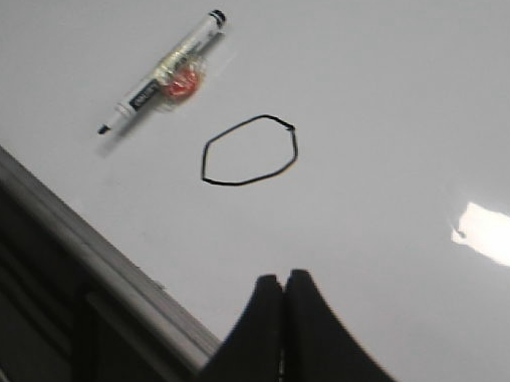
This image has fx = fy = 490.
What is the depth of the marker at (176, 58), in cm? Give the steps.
True size ≈ 13.8 cm
Endpoints: (102, 133), (222, 13)
Size in pixels = √((222 − 102)² + (133 − 13)²) = 170 px
Depth = focal length × true size ÷ size in pixels = 490 × 13.8 ÷ 170 = 39.8 cm
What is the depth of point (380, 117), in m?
0.35
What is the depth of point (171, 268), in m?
0.33
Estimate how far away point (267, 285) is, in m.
0.11
